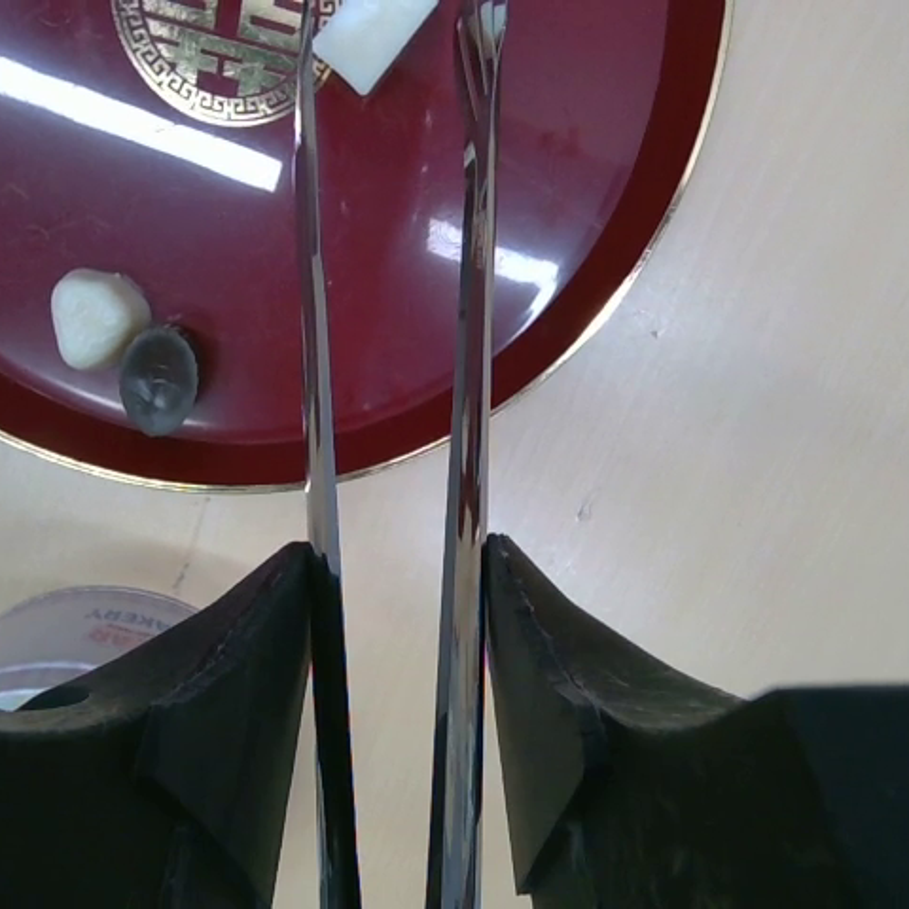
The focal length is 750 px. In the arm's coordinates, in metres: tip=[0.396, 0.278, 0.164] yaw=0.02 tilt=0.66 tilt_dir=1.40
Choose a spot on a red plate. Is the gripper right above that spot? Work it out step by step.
Red plate: pixel (12, 142)
Where the gripper would land: (366, 443)
Gap right in the image ~ -0.106 m
Gap up in the image ~ 0.099 m
Image right, in the arm's axes = (cos(yaw), sin(yaw)) = (cos(0.02), sin(0.02)) = (1.000, 0.020)
Image up, in the arm's axes = (-sin(yaw), cos(yaw)) = (-0.020, 1.000)
Move = gap right * image right + gap up * image up = -0.106 * (1.000, 0.020) + 0.099 * (-0.020, 1.000) = (-0.108, 0.097) m
Goal = tip + move = (0.396, 0.278) + (-0.108, 0.097) = (0.288, 0.375) m
Length of the move = sqrt((-0.108)**2 + 0.097**2) = 0.145 m
Lined up (within 0.02 m)? 0.145 >= 0.02, so no
